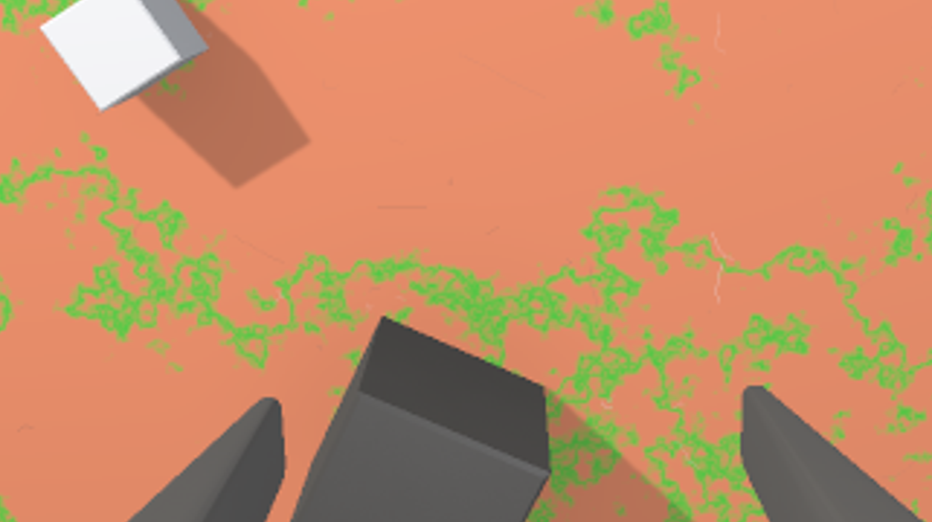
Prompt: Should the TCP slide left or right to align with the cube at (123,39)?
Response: left

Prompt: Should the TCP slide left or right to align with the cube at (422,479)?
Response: left

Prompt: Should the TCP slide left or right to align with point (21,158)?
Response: left

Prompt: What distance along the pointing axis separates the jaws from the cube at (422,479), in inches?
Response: 2.9 in

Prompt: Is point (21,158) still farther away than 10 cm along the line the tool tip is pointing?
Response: yes

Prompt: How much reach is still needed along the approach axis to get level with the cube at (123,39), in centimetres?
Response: 9.8 cm

